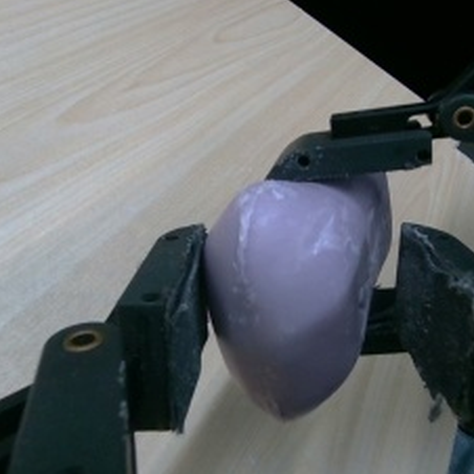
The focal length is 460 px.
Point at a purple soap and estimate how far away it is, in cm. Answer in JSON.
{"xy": [296, 290], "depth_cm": 9.3}
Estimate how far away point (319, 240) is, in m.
0.097
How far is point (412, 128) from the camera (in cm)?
11.3
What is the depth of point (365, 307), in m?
0.108
